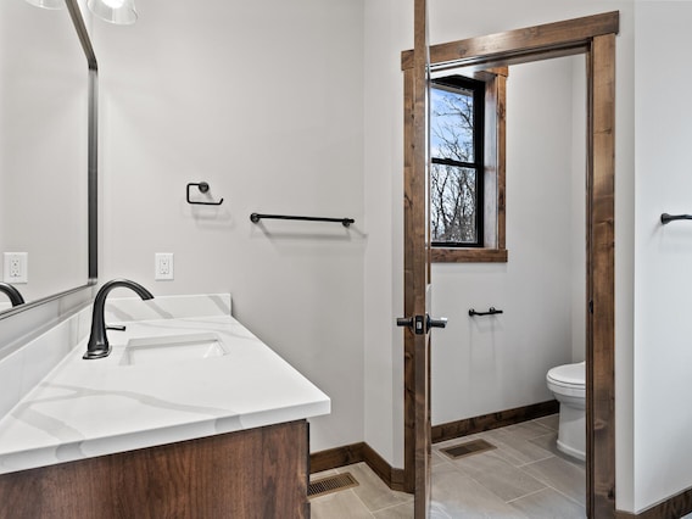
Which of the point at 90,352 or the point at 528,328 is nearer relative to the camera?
the point at 90,352

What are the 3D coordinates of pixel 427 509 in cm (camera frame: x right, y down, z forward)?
(27, 84, 134)

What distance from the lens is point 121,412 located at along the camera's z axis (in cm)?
72

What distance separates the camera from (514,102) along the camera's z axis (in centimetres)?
271

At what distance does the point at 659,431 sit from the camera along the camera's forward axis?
165 centimetres

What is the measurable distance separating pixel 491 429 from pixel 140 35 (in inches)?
116

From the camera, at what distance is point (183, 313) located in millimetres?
1816

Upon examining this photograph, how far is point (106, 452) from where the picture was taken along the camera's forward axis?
63 centimetres

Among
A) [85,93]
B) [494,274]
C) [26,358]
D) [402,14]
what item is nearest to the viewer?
[26,358]

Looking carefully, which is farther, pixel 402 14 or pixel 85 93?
pixel 402 14

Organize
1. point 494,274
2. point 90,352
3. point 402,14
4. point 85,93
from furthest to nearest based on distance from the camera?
point 494,274, point 402,14, point 85,93, point 90,352

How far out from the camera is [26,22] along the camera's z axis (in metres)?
0.93

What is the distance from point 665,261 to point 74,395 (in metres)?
2.07

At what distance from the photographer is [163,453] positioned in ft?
2.21

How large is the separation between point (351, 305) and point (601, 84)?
154cm

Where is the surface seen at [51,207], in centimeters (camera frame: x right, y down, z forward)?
(-82, -14, 112)

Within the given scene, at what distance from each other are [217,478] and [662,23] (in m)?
2.20

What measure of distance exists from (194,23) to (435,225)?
175 cm

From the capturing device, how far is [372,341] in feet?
7.33

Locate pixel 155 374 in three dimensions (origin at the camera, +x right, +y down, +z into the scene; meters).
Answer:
(-0.45, 0.27, 0.95)

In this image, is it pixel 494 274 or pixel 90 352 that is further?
pixel 494 274

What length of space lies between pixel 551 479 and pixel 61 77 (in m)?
2.69

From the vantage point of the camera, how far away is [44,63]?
1063 mm
